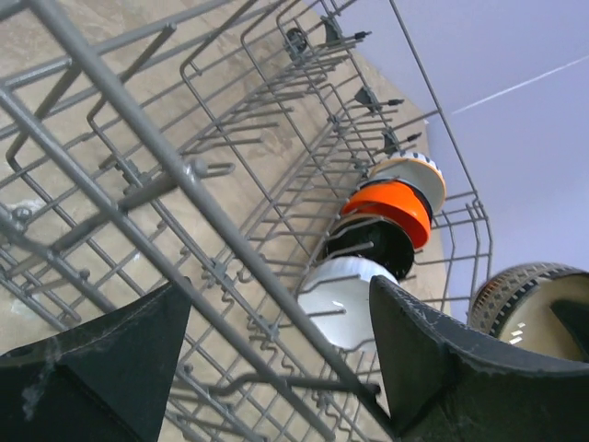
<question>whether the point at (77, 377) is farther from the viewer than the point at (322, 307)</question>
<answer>No.</answer>
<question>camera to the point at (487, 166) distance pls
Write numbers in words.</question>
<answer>Eighty-four centimetres.</answer>
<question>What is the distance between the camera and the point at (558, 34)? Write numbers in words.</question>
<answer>Seventy centimetres.</answer>
